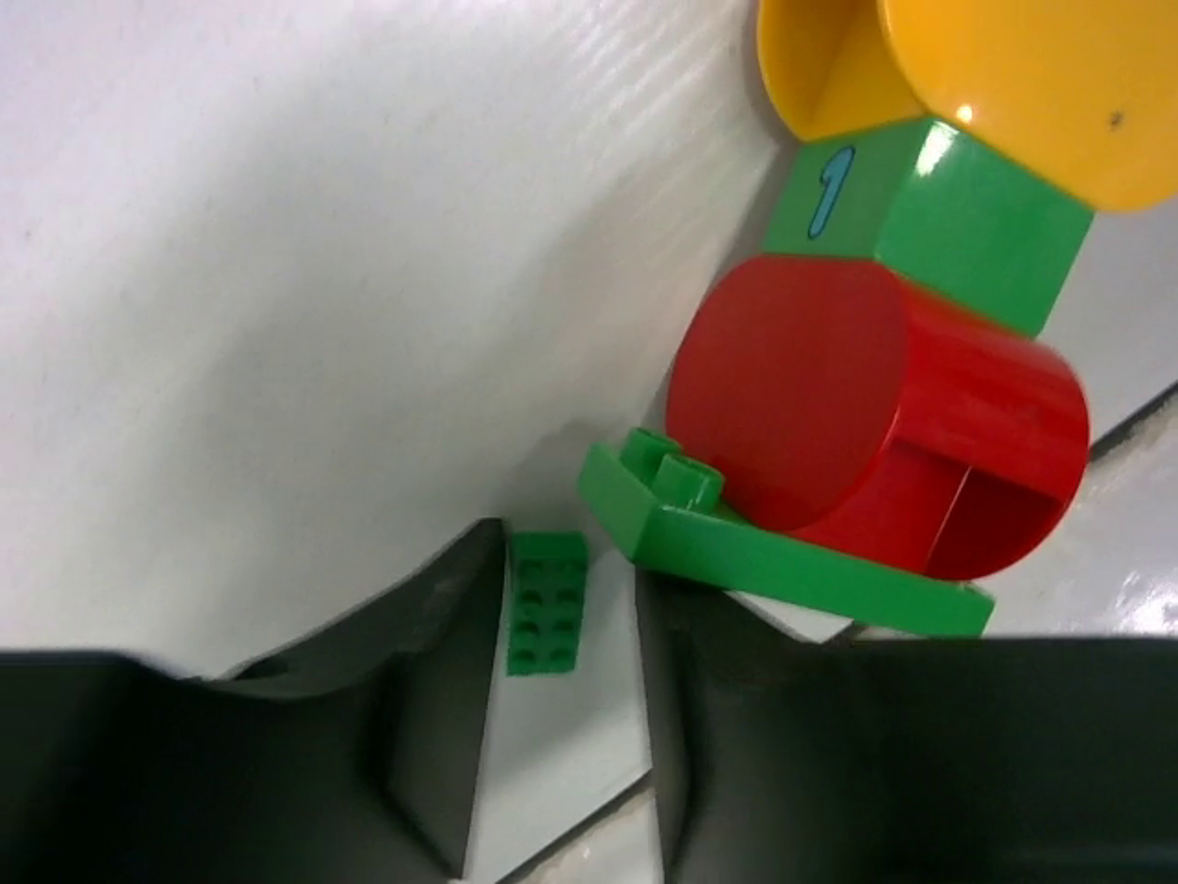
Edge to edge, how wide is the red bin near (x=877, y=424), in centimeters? about 3.5 centimeters
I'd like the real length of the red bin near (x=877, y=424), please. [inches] about 2.6 inches
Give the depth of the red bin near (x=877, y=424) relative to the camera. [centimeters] about 8.4 centimeters
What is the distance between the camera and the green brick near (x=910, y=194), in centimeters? about 9.4 centimeters
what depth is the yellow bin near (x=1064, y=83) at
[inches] about 3.6 inches
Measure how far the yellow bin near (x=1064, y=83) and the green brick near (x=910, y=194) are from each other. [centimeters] about 2.4 centimeters
